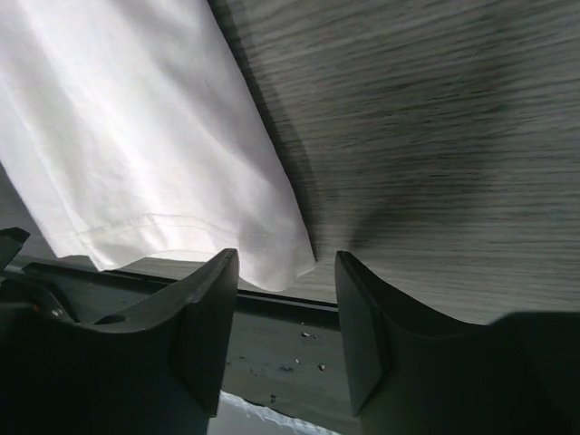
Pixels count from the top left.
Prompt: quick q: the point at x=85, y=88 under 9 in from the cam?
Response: yes

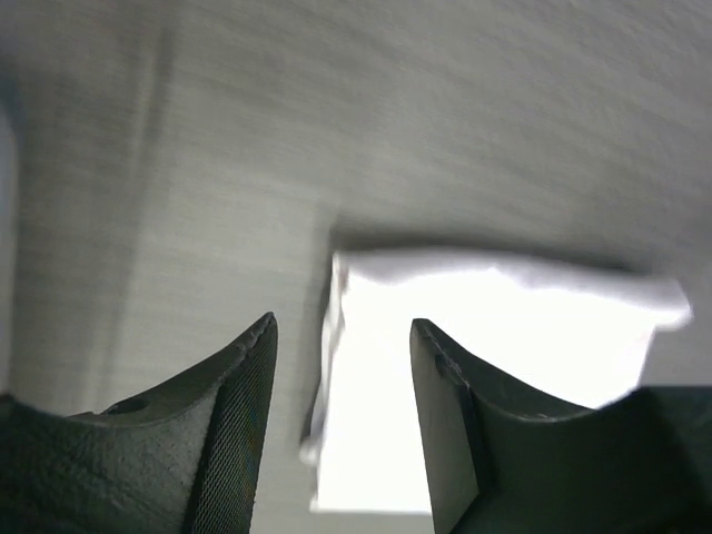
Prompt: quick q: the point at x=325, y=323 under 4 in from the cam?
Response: no

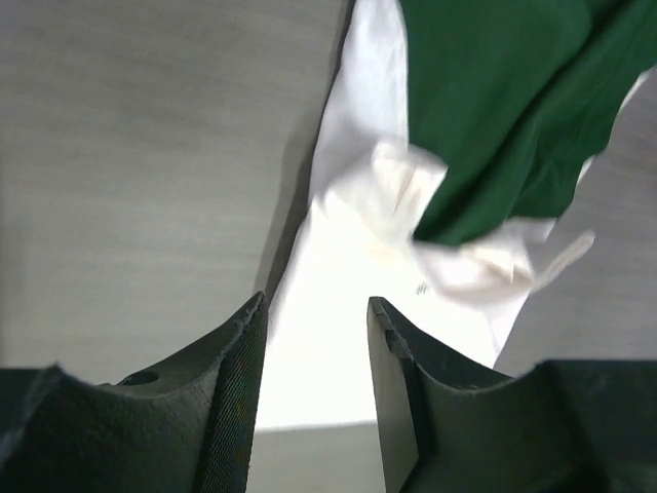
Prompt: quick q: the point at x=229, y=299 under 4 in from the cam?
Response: no

